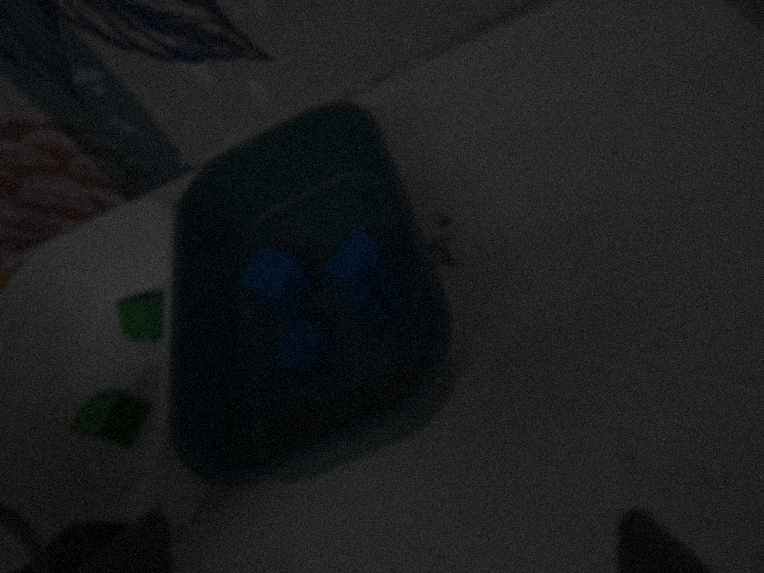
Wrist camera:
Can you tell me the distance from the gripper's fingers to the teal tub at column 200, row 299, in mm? 257
